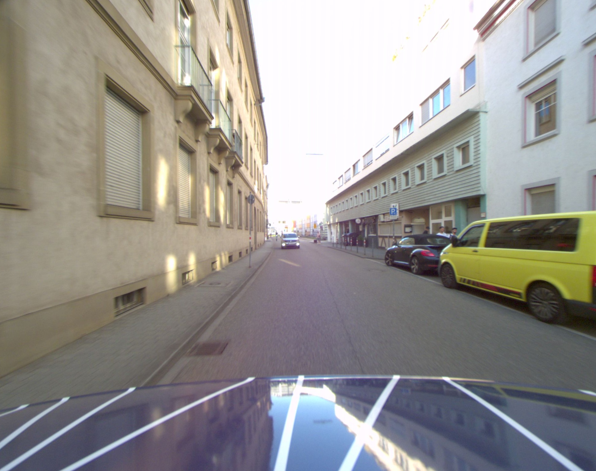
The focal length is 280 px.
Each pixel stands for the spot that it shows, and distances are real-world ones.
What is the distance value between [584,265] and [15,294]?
7.39m

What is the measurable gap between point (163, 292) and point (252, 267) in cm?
675

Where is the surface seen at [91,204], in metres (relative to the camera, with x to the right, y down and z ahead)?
(-3.04, -0.46, 4.20)

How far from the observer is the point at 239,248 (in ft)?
52.5

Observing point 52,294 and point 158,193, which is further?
point 158,193

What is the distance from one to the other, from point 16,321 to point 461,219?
14515mm

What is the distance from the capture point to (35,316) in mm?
3322

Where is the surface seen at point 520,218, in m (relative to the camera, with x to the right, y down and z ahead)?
(7.66, -0.60, 9.56)

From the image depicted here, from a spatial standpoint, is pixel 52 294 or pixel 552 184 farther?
pixel 552 184

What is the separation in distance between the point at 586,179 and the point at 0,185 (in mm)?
11584

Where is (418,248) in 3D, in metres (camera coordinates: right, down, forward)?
(4.43, 0.46, 10.23)

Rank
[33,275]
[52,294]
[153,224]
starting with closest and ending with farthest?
1. [33,275]
2. [52,294]
3. [153,224]

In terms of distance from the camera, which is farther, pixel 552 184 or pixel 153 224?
pixel 552 184

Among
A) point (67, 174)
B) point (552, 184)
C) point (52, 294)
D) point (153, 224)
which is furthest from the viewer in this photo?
point (552, 184)

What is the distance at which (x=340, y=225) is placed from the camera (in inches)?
1518

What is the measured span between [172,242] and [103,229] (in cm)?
245

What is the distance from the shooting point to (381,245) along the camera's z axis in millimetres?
23510

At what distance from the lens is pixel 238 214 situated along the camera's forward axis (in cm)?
1549

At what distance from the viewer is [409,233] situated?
745 inches

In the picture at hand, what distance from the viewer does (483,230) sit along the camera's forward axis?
642 cm

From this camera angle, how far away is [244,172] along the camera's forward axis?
17.7 metres

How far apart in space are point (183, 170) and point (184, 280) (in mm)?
3180

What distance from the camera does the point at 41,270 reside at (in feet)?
11.1
